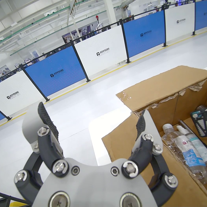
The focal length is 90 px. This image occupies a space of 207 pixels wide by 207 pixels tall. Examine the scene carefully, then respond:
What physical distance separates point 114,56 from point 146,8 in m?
9.104

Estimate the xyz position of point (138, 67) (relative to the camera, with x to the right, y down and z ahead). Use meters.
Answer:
(0.916, -0.929, 2.524)

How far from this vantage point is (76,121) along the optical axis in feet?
5.273

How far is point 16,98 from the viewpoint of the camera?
2459 mm

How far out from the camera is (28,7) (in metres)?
5.533

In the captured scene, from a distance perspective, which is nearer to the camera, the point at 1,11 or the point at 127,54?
the point at 127,54

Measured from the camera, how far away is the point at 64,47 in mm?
2370

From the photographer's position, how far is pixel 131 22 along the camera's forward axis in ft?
8.346

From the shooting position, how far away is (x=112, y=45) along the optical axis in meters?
2.660

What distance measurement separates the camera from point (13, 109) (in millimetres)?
2556

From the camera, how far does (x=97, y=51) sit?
2599mm

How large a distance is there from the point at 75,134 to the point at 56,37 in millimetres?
9197

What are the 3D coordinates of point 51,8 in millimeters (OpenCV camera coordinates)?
(-3573, -6649, 5840)

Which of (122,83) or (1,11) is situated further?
(1,11)

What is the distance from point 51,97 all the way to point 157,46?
382.2 centimetres

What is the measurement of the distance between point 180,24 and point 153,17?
1.151m

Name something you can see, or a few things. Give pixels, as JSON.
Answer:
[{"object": "clear water bottle", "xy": [170, 137]}, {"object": "spray bottle", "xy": [187, 154]}]
